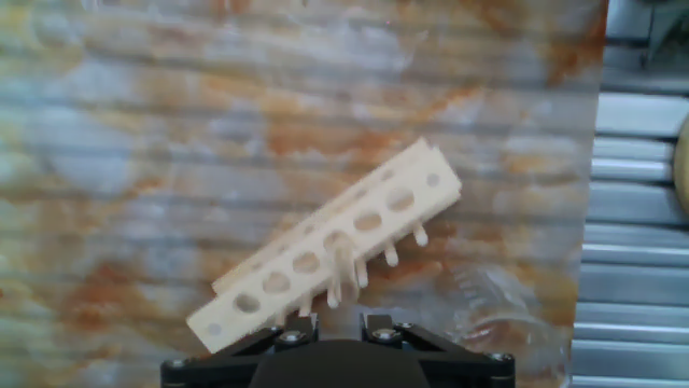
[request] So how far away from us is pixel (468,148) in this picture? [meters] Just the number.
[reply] 0.439
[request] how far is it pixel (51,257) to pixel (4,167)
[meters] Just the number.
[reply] 0.091
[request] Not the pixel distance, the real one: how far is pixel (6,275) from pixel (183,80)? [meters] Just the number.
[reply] 0.255
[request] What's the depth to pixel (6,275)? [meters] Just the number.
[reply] 0.462
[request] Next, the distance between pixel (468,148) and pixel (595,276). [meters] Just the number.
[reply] 0.178
